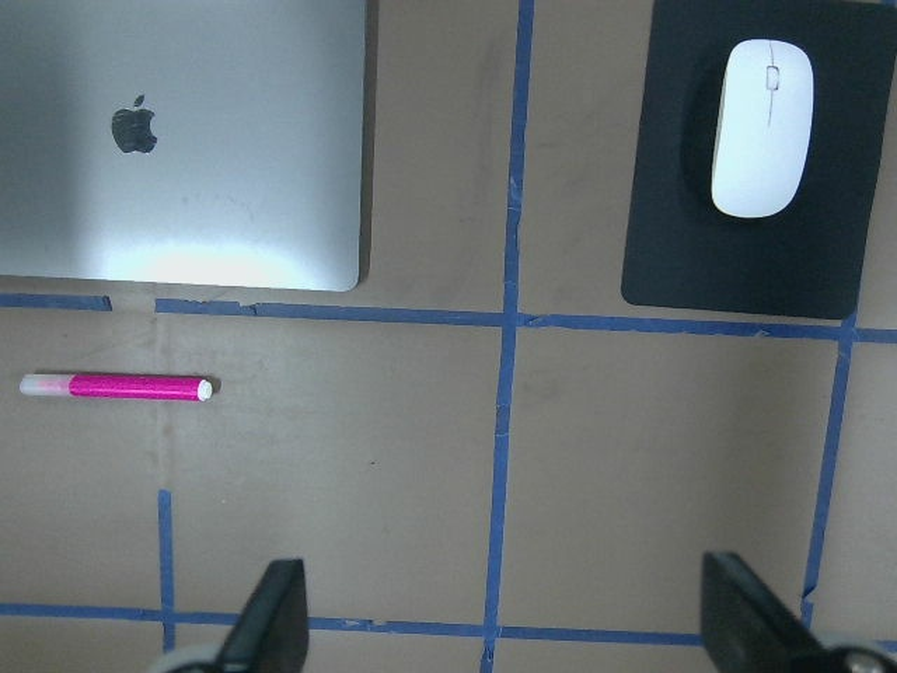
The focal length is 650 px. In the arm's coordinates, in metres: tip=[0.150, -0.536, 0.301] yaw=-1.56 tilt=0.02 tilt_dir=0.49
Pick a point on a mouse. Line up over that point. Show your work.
Mouse: at (764, 119)
Spot straight below the gripper: (474, 379)
Offset right in the picture ≈ 0.186 m
Offset up in the picture ≈ 0.169 m
Picture right, in the arm's axes = (cos(yaw), sin(yaw)) = (cos(-1.56), sin(-1.56)) = (0.011, -1.000)
Picture up, in the arm's axes = (-sin(yaw), cos(yaw)) = (1.000, 0.011)
Move = offset right × picture right + offset up × picture up = 0.186 × (0.011, -1.000) + 0.169 × (1.000, 0.011) = (0.171, -0.184) m
New position = tip + move = (0.150, -0.536) + (0.171, -0.184) = (0.321, -0.720) m
Length of the move = √(0.171² + (-0.184)²) = 0.251 m
Lined up before moving (within 0.02 m)? 0.251 ≥ 0.02, so no
